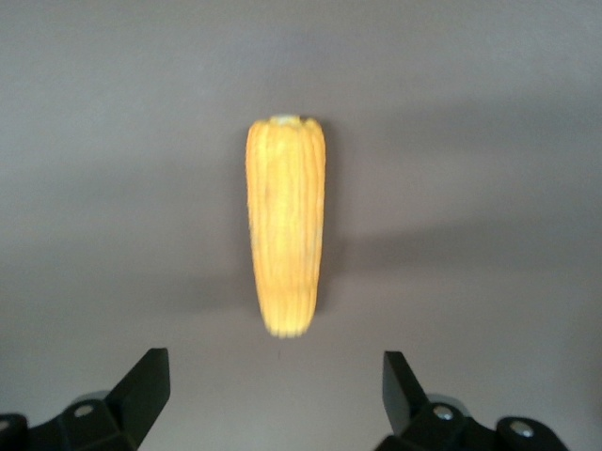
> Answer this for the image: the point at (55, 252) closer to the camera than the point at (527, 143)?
no
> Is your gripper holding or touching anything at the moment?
No, it's empty.
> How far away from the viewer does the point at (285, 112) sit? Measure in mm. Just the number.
249
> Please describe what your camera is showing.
A single husked yellow corn cob rests on a smooth grey surface with soft shadows around it, and the black fingers of an open gripper show at the bottom corners.
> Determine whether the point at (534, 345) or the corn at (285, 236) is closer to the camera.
corn at (285, 236)
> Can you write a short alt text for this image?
A yellow ear of corn lies on a plain grey surface in front of two black gripper fingers.
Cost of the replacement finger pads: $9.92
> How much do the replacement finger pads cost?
$9.92
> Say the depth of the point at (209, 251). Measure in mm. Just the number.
289
